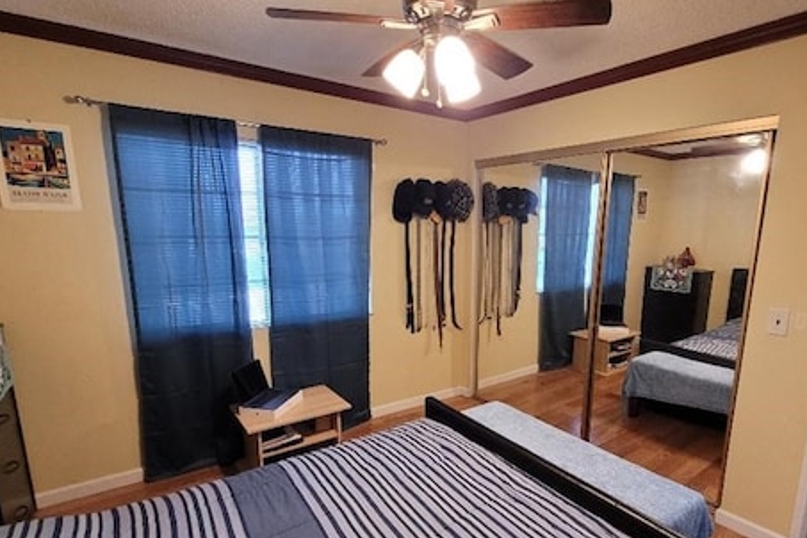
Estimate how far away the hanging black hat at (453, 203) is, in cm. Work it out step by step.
Edge pixels: (453, 178), (453, 222)
Actual size ≈ 34.5 cm
Apparent size = 222 - 178 = 44 px
Focal length ≈ 430 px
Distance = focal length * actual size / apparent size = 430 * 34.5 / 44 = 337.2 cm
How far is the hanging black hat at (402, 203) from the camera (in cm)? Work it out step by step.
Edge pixels: (403, 179), (401, 224)
Actual size ≈ 33.2 cm
Apparent size = sqrt((403 - 401)^2 + (224 - 179)^2) = 45 px
Distance = focal length * actual size / apparent size = 430 * 33.2 / 45 = 317.2 cm
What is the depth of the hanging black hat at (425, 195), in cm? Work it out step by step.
Edge pixels: (424, 178), (424, 218)
Actual size ≈ 29.8 cm
Apparent size = 218 - 178 = 40 px
Distance = focal length * actual size / apparent size = 430 * 29.8 / 40 = 320.4 cm
